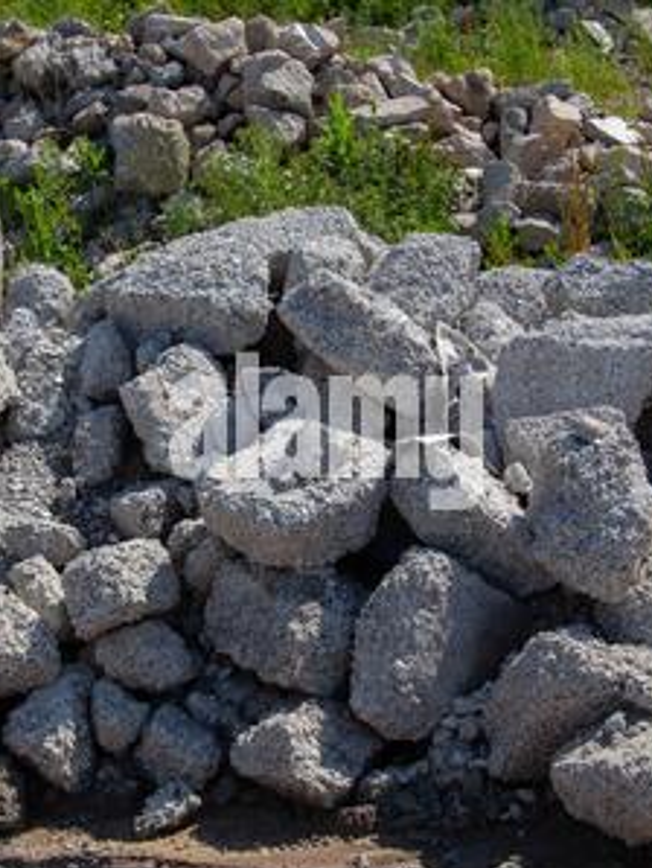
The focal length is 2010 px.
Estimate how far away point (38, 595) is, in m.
4.840
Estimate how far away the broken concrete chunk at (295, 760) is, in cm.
457.4
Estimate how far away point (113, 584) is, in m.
4.781
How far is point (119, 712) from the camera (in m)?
4.711
